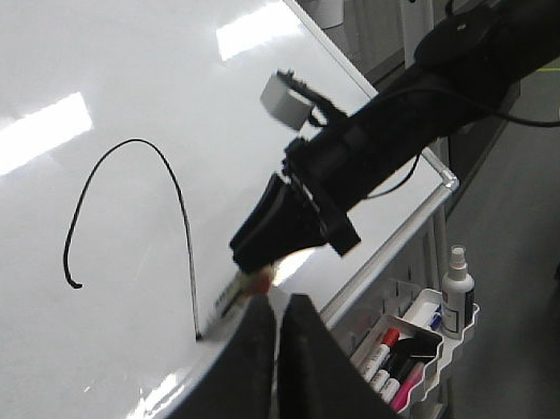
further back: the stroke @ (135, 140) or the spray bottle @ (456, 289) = the spray bottle
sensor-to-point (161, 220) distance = 48 centimeters
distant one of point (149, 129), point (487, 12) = point (149, 129)
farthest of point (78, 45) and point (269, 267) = point (78, 45)
